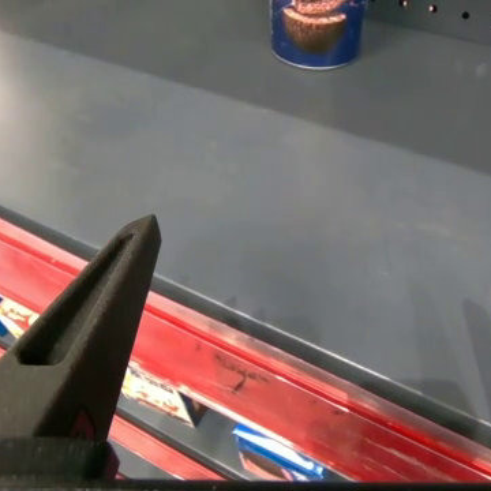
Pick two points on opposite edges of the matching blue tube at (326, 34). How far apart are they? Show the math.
True size ~ 6.0 cm
Opposite edges: (272, 34), (360, 34)
Apparent size = 360 - 272 = 88 px
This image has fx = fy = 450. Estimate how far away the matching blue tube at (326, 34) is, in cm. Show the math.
Depth = focal length * true size / apparent size = 450 * 6.0 / 88 = 30.7 cm
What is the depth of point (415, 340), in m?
0.164
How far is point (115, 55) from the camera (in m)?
0.295
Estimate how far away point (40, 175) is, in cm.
22.5
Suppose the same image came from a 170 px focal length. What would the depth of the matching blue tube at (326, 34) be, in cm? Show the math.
Depth = focal length * true size / apparent size = 170 * 6.0 / 88 = 11.6 cm
